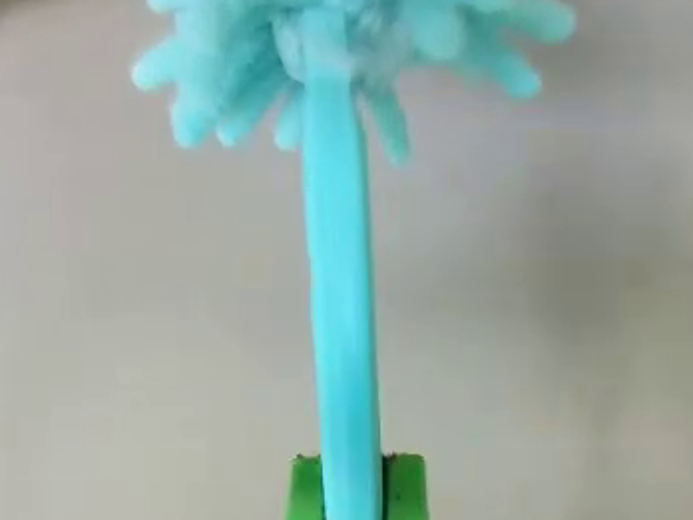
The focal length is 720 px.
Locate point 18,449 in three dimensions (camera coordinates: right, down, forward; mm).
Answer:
(-233, 130, 462)

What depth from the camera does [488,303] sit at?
1.134 ft

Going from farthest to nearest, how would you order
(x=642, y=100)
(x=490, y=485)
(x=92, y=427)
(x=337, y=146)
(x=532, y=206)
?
(x=92, y=427), (x=490, y=485), (x=532, y=206), (x=642, y=100), (x=337, y=146)

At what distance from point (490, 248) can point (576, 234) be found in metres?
0.042

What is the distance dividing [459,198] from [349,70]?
223 mm

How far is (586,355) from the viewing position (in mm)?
338

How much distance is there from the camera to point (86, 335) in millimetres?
419

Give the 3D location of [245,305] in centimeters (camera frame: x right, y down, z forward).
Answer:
(-5.4, 2.4, 38.3)

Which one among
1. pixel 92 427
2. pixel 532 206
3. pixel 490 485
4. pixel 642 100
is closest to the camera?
pixel 642 100

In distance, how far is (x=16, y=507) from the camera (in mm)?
478

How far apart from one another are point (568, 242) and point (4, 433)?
1.292ft

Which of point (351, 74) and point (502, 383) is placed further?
point (502, 383)

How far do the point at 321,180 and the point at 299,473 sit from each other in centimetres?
5.4

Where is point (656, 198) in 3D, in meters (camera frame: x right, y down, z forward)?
(0.142, -0.031, 0.311)

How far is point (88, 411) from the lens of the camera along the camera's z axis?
434 millimetres

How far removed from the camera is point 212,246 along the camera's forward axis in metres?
0.380

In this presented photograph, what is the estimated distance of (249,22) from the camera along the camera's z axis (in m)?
0.124

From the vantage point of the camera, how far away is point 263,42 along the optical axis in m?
0.128

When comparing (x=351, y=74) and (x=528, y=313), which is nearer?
(x=351, y=74)

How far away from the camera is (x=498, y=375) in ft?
1.156

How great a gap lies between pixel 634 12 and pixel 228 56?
23.8 centimetres

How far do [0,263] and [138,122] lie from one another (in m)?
0.142

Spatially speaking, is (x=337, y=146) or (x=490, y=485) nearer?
(x=337, y=146)
